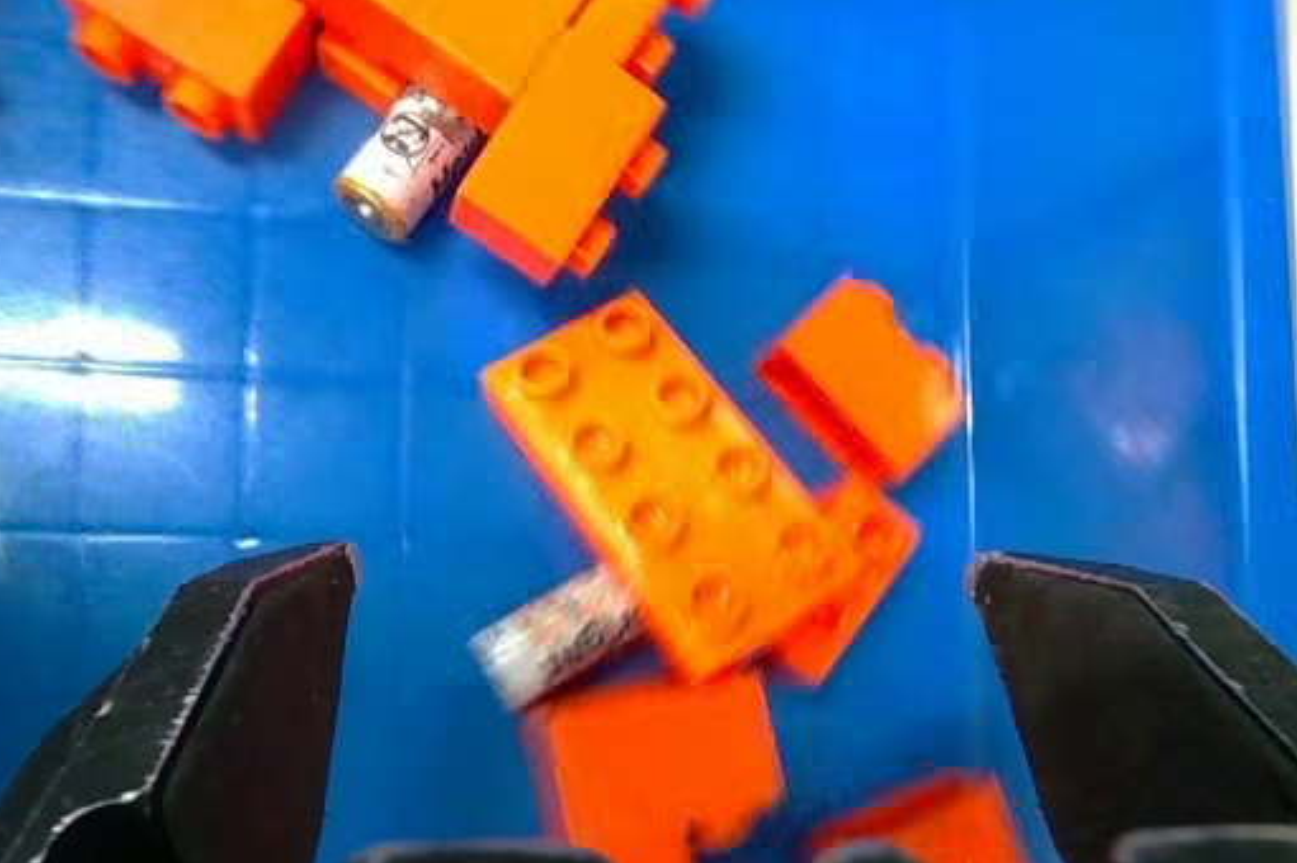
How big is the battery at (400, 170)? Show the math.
True size ~ 2.1 cm
Edge pixels: (360, 224), (449, 107)
Size in the image = sqrt((449 - 360)**2 + (224 - 107)**2) = 147 px
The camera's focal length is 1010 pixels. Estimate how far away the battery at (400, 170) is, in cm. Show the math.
Distance = focal length * true size / size in the image = 1010 * 2.1 / 147 = 14.4 cm
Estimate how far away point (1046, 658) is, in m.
0.09
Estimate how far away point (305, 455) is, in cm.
14.5
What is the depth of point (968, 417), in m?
0.17
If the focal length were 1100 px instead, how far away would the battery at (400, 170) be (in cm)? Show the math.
Distance = focal length * true size / size in the image = 1100 * 2.1 / 147 = 15.7 cm
